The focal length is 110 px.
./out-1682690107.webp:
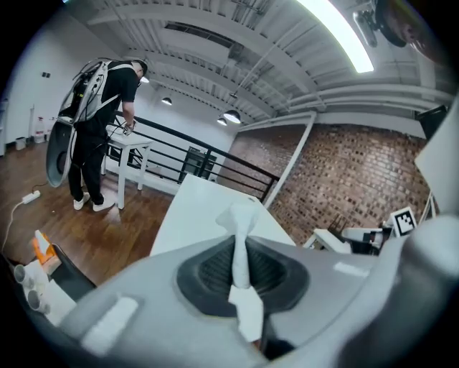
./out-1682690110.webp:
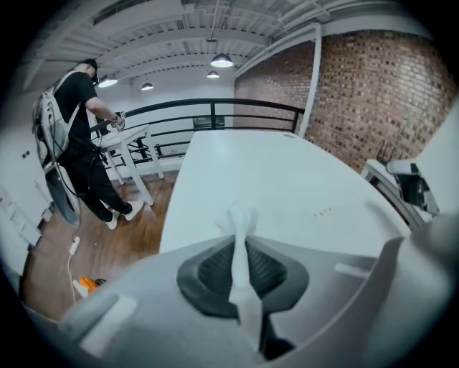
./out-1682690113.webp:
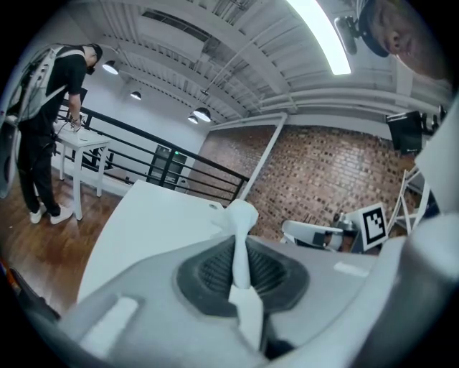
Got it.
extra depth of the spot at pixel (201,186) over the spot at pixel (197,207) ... 3.4 m
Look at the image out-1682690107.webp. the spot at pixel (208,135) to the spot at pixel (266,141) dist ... 3.5 m
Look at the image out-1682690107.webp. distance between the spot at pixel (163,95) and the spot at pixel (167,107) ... 0.7 m
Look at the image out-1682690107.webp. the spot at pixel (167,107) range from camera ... 4.3 m
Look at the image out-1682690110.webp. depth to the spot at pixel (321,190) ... 0.2 m
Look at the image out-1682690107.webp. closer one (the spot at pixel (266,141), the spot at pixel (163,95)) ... the spot at pixel (266,141)
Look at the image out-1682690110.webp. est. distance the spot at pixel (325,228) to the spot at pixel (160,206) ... 1.3 m
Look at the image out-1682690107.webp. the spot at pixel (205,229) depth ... 0.3 m
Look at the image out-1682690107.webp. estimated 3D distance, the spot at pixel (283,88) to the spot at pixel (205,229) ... 3.0 m
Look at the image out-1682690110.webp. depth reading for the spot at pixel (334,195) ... 0.2 m
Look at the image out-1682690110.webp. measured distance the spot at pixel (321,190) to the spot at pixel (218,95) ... 6.2 m
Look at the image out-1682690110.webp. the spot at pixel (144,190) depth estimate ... 0.9 m
